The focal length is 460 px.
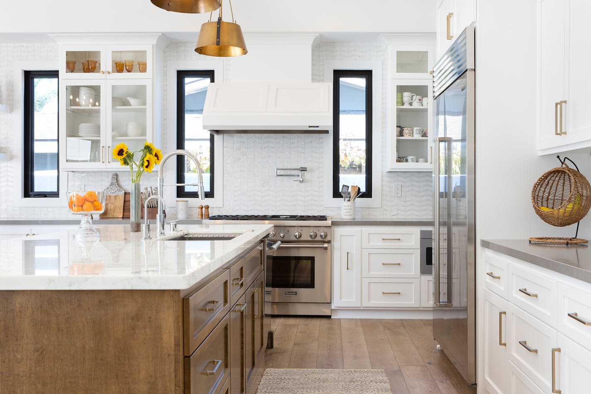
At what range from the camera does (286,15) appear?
13.6ft

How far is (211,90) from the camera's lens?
4160 mm

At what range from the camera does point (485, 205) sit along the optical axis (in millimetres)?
2441

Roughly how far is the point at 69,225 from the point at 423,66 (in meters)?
3.47

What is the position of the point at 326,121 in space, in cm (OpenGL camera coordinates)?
(26, 65, -394)

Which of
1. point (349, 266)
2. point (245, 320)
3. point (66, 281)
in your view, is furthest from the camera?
point (349, 266)

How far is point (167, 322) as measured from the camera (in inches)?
47.0

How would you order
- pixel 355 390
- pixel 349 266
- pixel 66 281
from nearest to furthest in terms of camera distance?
pixel 66 281
pixel 355 390
pixel 349 266

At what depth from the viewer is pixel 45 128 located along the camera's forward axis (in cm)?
462

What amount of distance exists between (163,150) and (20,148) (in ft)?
4.64

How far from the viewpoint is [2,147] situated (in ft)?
14.9

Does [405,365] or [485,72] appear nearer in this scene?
[485,72]

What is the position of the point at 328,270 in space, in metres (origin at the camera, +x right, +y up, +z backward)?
(0.29, -0.64, -3.99)

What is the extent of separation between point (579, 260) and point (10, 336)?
1.86 metres

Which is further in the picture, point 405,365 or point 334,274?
point 334,274

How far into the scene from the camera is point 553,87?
90.4 inches

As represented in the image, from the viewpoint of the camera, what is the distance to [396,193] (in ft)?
14.7

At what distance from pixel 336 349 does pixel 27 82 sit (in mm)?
3938

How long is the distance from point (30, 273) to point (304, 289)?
3002mm

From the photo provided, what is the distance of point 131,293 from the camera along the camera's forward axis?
1193 mm

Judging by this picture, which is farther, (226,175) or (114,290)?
(226,175)

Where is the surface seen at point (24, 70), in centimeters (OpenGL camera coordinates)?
(-269, 125, -458)

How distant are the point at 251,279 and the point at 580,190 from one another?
5.35 feet
